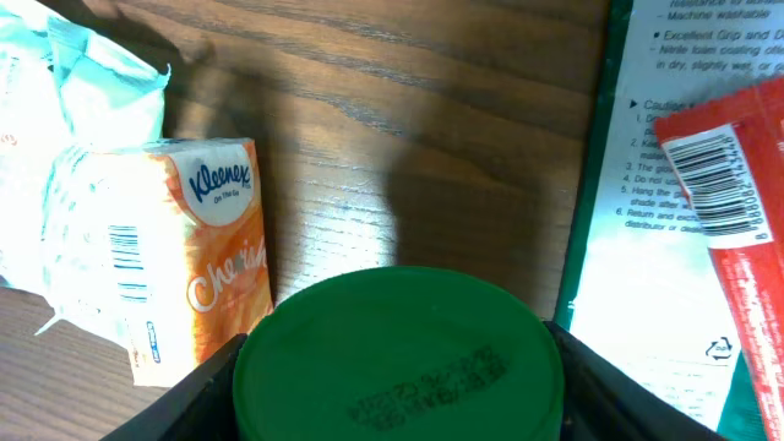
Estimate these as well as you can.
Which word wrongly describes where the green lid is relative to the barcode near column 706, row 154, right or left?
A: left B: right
B

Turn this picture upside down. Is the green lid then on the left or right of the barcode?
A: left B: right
B

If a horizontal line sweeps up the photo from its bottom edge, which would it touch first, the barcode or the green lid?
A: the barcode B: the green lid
B

